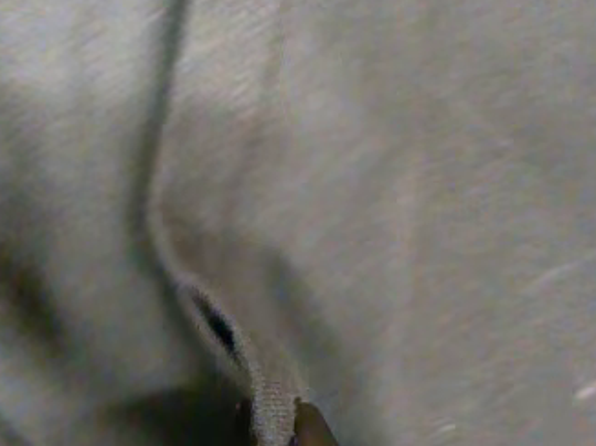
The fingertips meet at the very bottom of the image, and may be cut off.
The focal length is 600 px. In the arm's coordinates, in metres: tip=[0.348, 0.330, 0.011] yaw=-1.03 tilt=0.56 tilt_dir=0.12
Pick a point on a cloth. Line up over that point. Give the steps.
Cloth: pixel (439, 128)
Spot straight below the gripper: (253, 412)
Error right in the image ≈ 0.038 m
Error up in the image ≈ 0.055 m
Image right, in the arm's axes = (cos(yaw), sin(yaw)) = (cos(-1.03), sin(-1.03)) = (0.515, -0.857)
Image up, in the arm's axes = (-sin(yaw), cos(yaw)) = (0.857, 0.515)
Move = error right × image right + error up × image up = 0.038 × (0.515, -0.857) + 0.055 × (0.857, 0.515) = (0.067, -0.004) m
Goal = tip + move = (0.348, 0.330) + (0.067, -0.004) = (0.415, 0.326) m
Distance to move = √(0.067² + (-0.004)²) = 0.067 m
Lined up before the move (within 0.02 m)? 0.067 ≥ 0.02, so no
